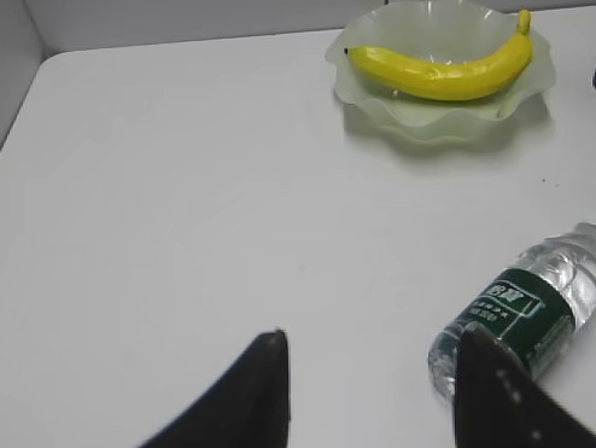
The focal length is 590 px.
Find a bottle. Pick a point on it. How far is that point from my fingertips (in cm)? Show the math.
Where the fingertips would meet: pixel (371, 389), depth ≈ 12.0 cm
Bottle: pixel (543, 297), depth ≈ 35.7 cm
Forward = object depth - fingertip depth = 35.7 - 12.0 = 23.7 cm
Right of the fingertips ≈ 10.9 cm
Down from the fingertips ≈ 1.5 cm
Straight-line distance = √(forward² + right² + down²) = √(23.7² + 10.9² + 1.5²) = 26.1 cm
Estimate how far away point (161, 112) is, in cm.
59.2
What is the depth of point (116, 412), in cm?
37.2
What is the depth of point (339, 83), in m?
0.56
